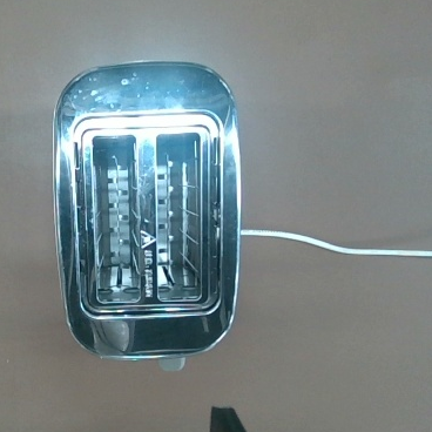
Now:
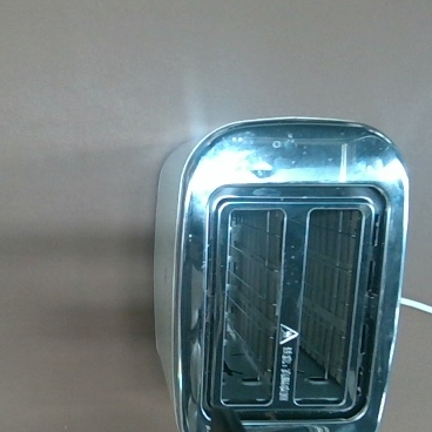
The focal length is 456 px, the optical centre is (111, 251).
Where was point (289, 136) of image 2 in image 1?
[134, 75]
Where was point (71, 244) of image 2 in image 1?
[2, 196]
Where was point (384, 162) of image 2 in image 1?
[213, 94]
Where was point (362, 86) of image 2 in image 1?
[247, 48]
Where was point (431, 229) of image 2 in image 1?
[318, 172]
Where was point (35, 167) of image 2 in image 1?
out of view
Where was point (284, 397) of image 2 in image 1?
[149, 293]
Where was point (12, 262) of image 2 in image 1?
out of view
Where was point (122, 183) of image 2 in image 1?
[44, 141]
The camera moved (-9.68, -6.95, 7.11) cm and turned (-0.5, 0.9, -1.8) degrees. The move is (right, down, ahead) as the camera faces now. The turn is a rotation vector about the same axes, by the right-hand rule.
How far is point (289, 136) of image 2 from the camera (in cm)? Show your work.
Match in image 1: (134, 75)
Lens distortion: small
Corrected for the turn = (134, 75) rotated by (0.5, -0.9, 1.8) degrees = (132, 71)
Disparity in x = 132 - 289 = -157 px
Pixels from centre = 132 - 111 = 21 px
Depth = (focal length * move right - pixels from centre * move ahead) / disparity = (456 * (-9.68) - 21 * 7.11) / (-157) = (-4414.08 - 149.31) / (-157) = -4563.39 / (-157) = 29.1 cm
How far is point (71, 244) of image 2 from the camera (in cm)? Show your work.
Match in image 1: (2, 196)
Lens distortion: small
Corrected for the turn = (2, 196) rotated by (0.5, -0.9, 1.8) degrees = (-4, 188)
Disparity in x = -4 - 71 = -75 px
Pixels from centre = -4 - 111 = -115 px
Depth = (focal length * move right - pixels from centre * move ahead) / disparity = (456 * (-9.68) - (-115) * 7.11) / (-75) = (-4414.08 - (-817.65)) / (-75) = -3596.43 / (-75) = 48.0 cm
